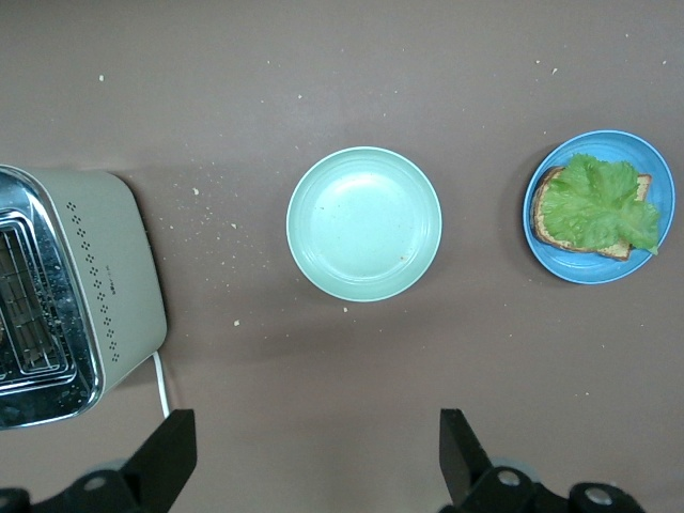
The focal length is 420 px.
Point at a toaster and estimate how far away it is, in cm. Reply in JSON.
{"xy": [83, 320], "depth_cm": 38.5}
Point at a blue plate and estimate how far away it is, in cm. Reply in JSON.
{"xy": [364, 214], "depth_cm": 54.3}
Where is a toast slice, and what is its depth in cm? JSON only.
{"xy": [621, 250], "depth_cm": 53.4}
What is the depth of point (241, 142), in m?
0.529
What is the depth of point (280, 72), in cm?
51.5
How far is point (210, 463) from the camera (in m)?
0.608
